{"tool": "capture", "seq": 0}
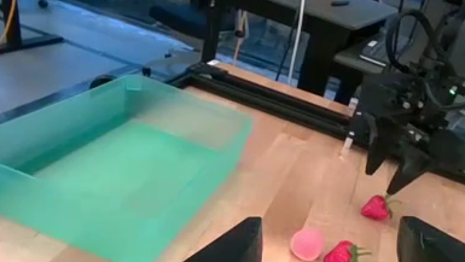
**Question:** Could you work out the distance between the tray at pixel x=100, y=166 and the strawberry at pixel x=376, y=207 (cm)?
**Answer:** 33.9 cm.

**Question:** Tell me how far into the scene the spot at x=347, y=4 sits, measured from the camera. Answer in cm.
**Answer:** 110.9 cm.

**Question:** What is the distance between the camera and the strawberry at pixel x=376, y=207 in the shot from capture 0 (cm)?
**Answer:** 47.9 cm.

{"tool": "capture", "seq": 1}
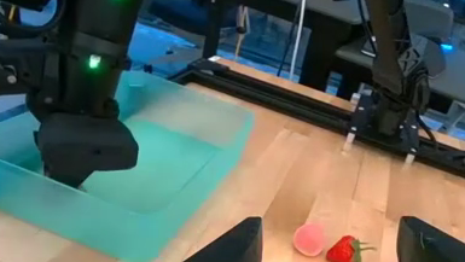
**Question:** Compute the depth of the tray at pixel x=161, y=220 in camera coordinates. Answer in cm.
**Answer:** 33.6 cm.

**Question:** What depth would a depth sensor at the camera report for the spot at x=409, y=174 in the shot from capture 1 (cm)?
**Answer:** 58.3 cm.

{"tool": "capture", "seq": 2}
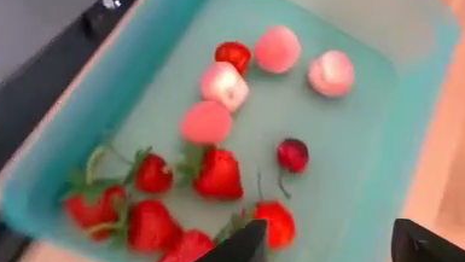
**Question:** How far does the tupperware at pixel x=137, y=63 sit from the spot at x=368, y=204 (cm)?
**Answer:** 18.5 cm.

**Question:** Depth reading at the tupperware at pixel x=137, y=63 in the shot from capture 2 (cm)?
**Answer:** 26.0 cm.

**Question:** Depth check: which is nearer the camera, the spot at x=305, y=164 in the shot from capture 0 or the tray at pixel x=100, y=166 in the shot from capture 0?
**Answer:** The tray at pixel x=100, y=166 in the shot from capture 0.

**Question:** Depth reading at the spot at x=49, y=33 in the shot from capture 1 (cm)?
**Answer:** 33.3 cm.

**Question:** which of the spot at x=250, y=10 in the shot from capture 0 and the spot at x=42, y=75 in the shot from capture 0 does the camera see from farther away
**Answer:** The spot at x=42, y=75 in the shot from capture 0.

